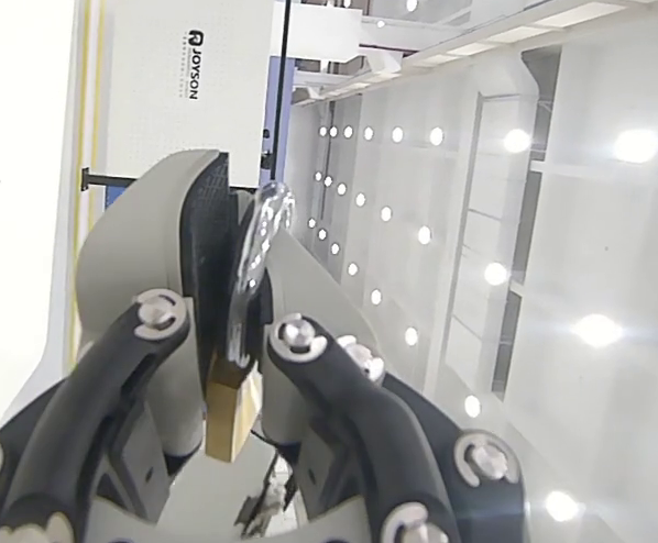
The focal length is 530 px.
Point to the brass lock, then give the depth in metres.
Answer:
[230, 421], 0.123 metres

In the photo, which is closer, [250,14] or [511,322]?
[250,14]

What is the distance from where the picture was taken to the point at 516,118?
200.85 inches

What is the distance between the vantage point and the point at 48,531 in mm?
60

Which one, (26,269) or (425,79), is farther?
(425,79)

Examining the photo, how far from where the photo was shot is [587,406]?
15.037ft

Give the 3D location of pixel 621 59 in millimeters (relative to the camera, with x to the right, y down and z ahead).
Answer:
(2249, -1628, 4196)

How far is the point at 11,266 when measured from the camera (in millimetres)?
480

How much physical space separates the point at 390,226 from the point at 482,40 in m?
2.484

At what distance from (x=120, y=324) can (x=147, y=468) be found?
0.082ft

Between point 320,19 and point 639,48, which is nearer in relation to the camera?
point 639,48

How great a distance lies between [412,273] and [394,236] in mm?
513

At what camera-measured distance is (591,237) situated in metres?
4.502

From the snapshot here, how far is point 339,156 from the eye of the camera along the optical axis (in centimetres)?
703.2

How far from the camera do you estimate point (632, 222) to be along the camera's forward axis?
4234 mm

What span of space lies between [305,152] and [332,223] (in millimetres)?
1055

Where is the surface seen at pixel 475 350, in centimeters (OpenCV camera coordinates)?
(144.5, 76.8, 566.1)

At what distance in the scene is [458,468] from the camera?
3.11 inches
